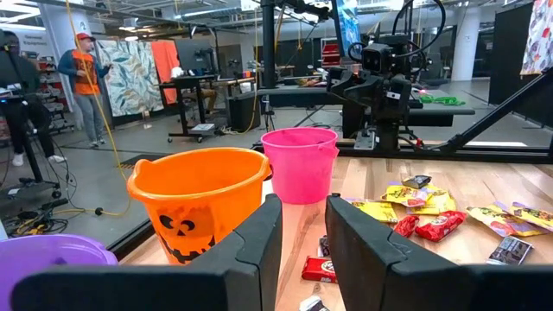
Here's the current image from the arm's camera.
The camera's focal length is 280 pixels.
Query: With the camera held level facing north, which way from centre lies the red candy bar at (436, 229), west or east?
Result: east
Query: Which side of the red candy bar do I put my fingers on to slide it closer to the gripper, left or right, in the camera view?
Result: right
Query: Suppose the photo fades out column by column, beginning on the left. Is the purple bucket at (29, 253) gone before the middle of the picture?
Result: yes
